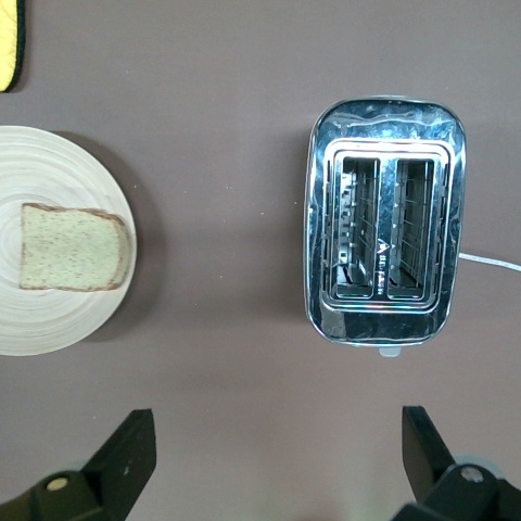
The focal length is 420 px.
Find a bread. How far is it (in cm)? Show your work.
Location: (76, 249)
Edges: (74, 290), (77, 208)
Apparent span = sqrt((77 - 74)^2 + (290 - 208)^2) = 82 px
Actual span ≈ 11.5 cm
Depth = focal length * actual span / apparent span = 420 * 11.5 / 82 = 58.9 cm
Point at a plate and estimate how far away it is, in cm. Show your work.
Location: (11, 167)
Edges: (46, 131), (46, 352)
Apparent span = 352 - 131 = 221 px
Actual span ≈ 31.2 cm
Depth = focal length * actual span / apparent span = 420 * 31.2 / 221 = 59.3 cm
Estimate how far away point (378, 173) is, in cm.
40.7
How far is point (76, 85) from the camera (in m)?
0.563
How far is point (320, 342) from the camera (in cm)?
62.7
